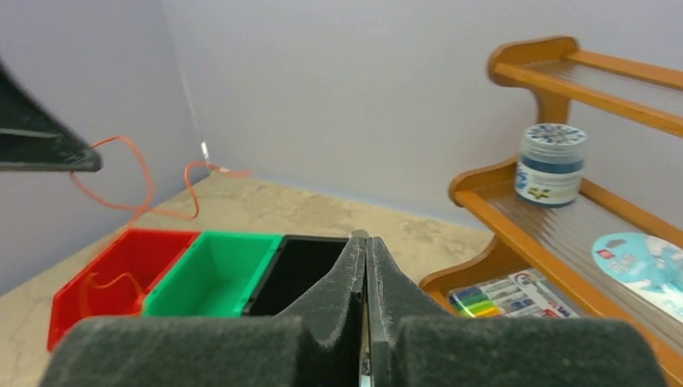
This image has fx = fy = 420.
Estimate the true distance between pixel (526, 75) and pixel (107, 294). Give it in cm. approximately 57cm
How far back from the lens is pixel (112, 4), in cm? approximately 76cm
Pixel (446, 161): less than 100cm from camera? yes
